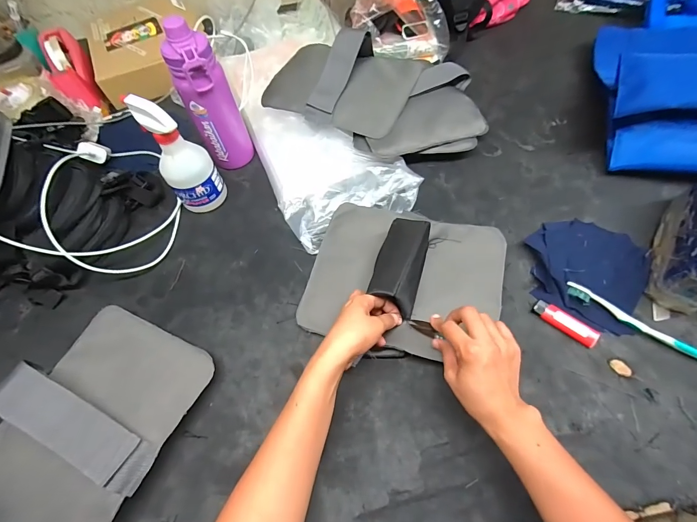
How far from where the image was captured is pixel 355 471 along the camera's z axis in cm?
39.3

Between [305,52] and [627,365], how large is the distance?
2.522 feet

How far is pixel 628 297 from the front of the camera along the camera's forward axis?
0.462 m

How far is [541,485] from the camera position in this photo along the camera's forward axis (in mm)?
308

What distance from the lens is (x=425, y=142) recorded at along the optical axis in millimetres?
595

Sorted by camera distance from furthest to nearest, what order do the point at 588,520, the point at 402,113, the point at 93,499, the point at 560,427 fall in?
the point at 402,113, the point at 560,427, the point at 93,499, the point at 588,520

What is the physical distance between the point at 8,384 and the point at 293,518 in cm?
36.6

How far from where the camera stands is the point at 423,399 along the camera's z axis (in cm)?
42.7

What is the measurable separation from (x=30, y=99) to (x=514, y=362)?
915 mm

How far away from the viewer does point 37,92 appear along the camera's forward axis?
644 mm

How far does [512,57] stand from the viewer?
73.8 centimetres

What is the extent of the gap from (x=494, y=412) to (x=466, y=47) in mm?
782

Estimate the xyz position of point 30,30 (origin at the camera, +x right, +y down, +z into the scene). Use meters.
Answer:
(-0.677, -0.491, 0.726)

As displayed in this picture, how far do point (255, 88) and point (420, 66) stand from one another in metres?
0.325

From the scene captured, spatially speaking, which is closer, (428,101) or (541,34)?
(428,101)

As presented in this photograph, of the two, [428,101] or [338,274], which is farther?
[428,101]

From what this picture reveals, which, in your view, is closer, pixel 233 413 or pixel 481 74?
pixel 233 413

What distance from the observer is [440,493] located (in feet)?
1.232

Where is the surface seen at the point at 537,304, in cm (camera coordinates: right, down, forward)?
(25.8, 6.0, 46.7)

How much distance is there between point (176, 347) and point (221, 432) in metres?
0.129

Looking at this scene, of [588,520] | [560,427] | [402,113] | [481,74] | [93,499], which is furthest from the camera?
[481,74]

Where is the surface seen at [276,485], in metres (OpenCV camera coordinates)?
(-0.065, 0.200, 0.304)

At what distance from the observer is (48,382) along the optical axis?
39.9 centimetres
